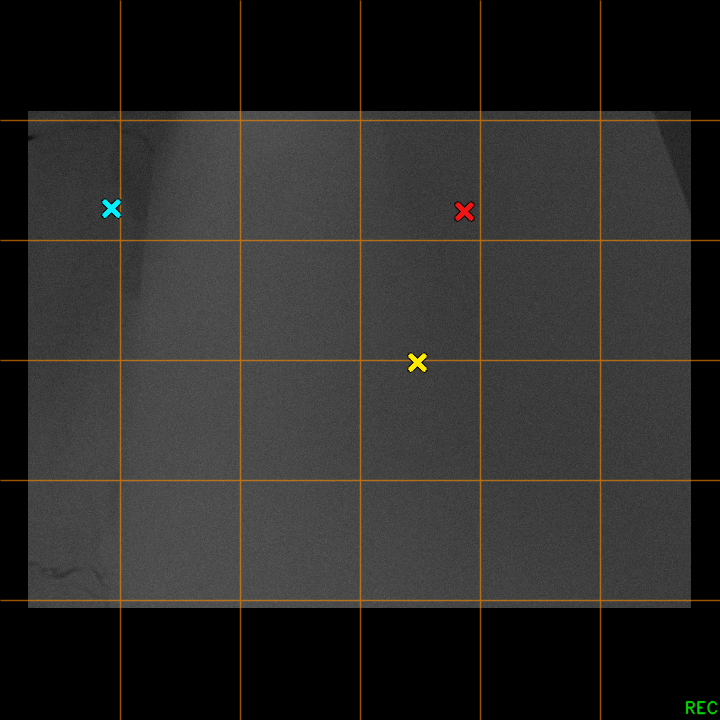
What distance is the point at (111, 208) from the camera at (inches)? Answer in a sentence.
I'd estimate 6.2 inches.
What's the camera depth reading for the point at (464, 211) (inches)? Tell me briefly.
3.6 inches, roughly.
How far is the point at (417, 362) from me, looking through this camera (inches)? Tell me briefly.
3.9 inches from the camera.
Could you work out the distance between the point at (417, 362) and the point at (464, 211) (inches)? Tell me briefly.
Estimated: 0.7 inches.
